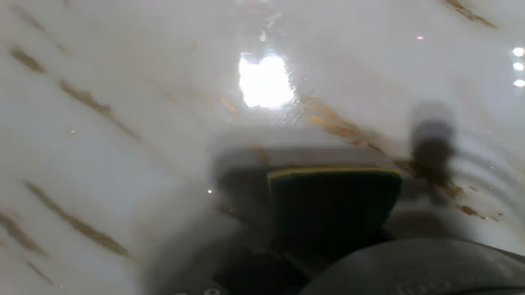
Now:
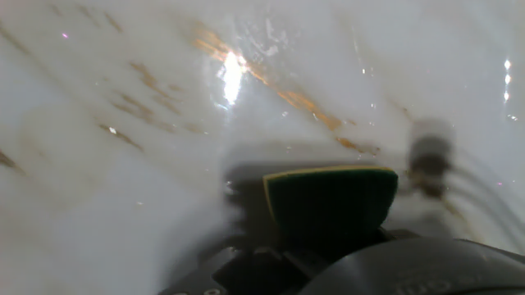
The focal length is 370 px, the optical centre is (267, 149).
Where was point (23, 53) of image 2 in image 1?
[133, 139]
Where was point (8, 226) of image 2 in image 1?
out of view
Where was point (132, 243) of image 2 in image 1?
out of view
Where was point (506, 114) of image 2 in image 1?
out of view
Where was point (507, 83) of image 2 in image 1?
out of view
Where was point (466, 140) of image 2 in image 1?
out of view
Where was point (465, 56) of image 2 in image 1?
out of view
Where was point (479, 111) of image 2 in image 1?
out of view
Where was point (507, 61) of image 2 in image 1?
out of view
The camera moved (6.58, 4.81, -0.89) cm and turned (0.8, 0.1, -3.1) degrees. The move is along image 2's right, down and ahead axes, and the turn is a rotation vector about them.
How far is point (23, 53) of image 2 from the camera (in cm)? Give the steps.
Same point in image 1: (133, 139)
Lens distortion: small
Corrected for the turn = (133, 139) rotated by (-0.8, -0.1, 3.1) degrees = (133, 137)
Shift in x = 133 - 23 = 110 px
Pixels from centre = 133 - 267 = -134 px
Depth = (focal length × move right - pixels from centre × move ahead) / shift = (370 × 6.58 - (-134) × (-0.89)) / 110 = (2434.6 - 119.26) / 110 = 2315.34 / 110 = 21.0 cm
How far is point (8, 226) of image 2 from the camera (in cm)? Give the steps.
Same point in image 1: out of view, so can't triangulate
Estimated depth ≈ 21.9 cm
